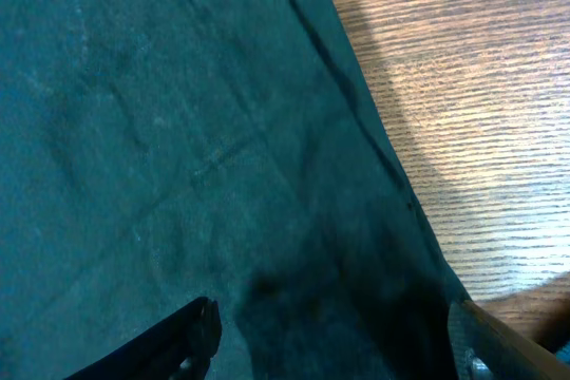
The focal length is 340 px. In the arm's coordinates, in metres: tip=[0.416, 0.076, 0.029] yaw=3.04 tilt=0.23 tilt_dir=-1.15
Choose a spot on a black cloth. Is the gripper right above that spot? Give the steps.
Black cloth: pixel (190, 158)
Spot straight below the gripper: (345, 259)
Error right in the picture ≈ -0.061 m
Error up in the picture ≈ 0.036 m
Picture right, in the arm's axes = (cos(yaw), sin(yaw)) = (cos(3.04), sin(3.04)) = (-0.995, 0.101)
Picture up, in the arm's axes = (-sin(yaw), cos(yaw)) = (-0.101, -0.995)
Move = error right · picture right + error up · picture up = -0.061 · (-0.995, 0.101) + 0.036 · (-0.101, -0.995) = (0.057, -0.042) m
Goal = tip + move = (0.416, 0.076) + (0.057, -0.042) = (0.473, 0.034) m
Length of the move = √(0.057² + (-0.042)²) = 0.071 m
Lined up (within 0.02 m)? 0.071 ≥ 0.02, so no
